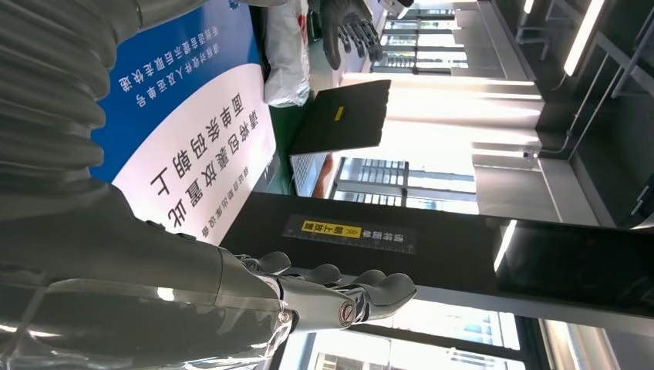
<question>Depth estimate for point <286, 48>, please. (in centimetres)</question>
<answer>56.6 cm</answer>
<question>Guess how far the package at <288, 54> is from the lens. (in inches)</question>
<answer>22.5 in</answer>
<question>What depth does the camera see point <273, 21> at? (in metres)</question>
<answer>0.547 m</answer>
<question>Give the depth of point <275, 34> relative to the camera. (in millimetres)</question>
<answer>554 mm</answer>
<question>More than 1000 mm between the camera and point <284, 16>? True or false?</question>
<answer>false</answer>
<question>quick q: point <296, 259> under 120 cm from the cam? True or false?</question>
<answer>true</answer>
